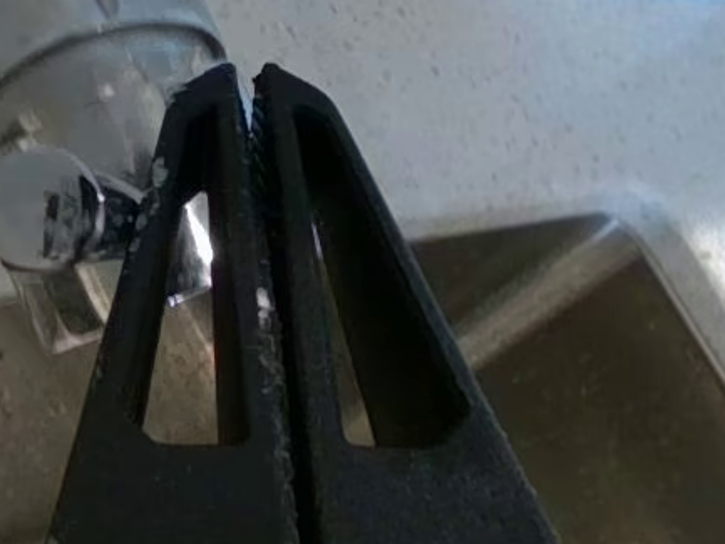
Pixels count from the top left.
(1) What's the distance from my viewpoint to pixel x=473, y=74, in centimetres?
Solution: 40.9
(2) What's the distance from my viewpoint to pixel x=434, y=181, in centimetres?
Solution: 36.8
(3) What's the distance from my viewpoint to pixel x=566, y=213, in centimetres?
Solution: 41.4
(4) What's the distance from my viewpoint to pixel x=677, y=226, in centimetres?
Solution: 44.4
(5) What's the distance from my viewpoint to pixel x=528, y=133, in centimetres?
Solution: 41.6
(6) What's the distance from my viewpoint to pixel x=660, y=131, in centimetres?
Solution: 47.4
